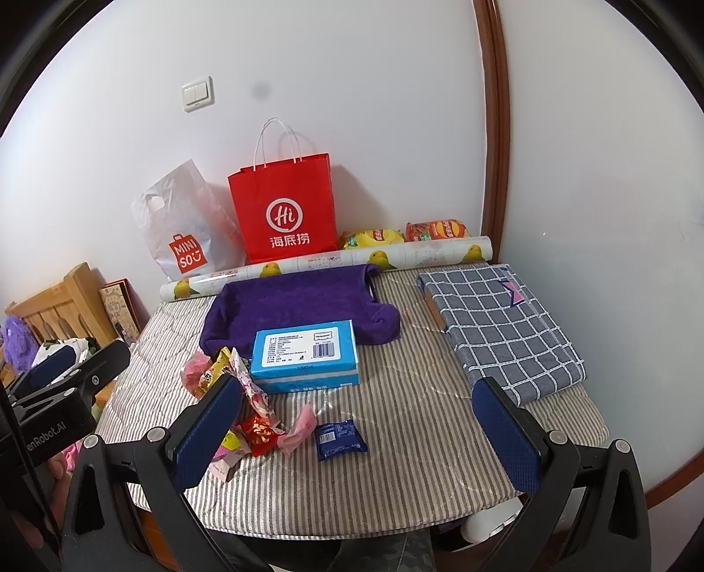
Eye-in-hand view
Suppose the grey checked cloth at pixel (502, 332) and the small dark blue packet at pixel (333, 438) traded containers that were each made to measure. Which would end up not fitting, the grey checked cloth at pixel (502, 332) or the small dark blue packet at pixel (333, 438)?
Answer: the grey checked cloth
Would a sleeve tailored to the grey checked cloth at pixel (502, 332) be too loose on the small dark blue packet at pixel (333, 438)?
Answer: yes
